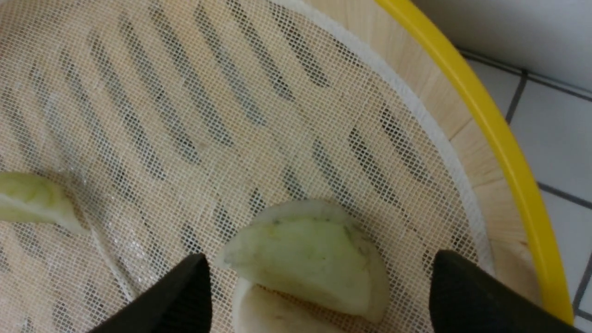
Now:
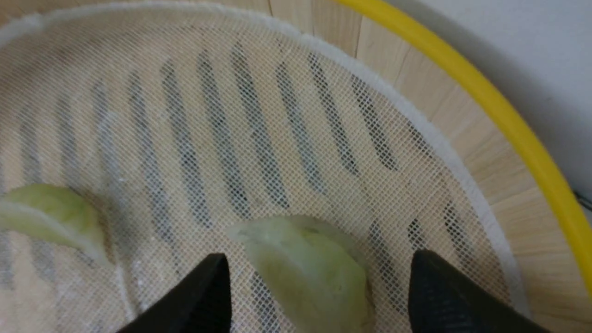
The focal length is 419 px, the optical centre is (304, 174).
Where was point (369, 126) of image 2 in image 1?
[294, 49]
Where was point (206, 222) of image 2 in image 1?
[160, 175]
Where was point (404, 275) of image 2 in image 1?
[351, 181]
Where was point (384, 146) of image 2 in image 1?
[312, 65]
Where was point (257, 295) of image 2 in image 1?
[221, 228]
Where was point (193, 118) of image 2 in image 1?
[127, 81]
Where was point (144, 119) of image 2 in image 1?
[83, 93]
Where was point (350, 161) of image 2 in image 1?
[283, 87]
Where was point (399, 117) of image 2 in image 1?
[320, 32]
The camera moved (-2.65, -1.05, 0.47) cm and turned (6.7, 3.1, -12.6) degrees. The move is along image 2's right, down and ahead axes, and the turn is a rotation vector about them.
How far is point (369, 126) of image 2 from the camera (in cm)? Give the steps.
In image 1: (294, 49)
Lens distortion: small
Corrected for the turn = (294, 49) rotated by (-6.7, -3.1, 12.6) degrees = (294, 99)
Disparity in x = 294 - 369 = -75 px
Pixels from centre = 294 - 304 = -10 px
Depth = (focal length · move right - pixels from centre · move ahead) / disparity = (419 · (-2.65) - (-10) · 0.47) / (-75) = (-1110.35 - (-4.7)) / (-75) = -1105.65 / (-75) = 14.7 cm
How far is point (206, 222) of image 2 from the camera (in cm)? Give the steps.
In image 1: (160, 175)
Lens distortion: small
Corrected for the turn = (160, 175) rotated by (-6.7, -3.1, 12.6) degrees = (132, 190)
Disparity in x = 132 - 206 = -74 px
Pixels from centre = 132 - 304 = -172 px
Depth = (focal length · move right - pixels from centre · move ahead) / disparity = (419 · (-2.65) - (-172) · 0.47) / (-74) = (-1110.35 - (-80.84)) / (-74) = -1029.51 / (-74) = 13.9 cm
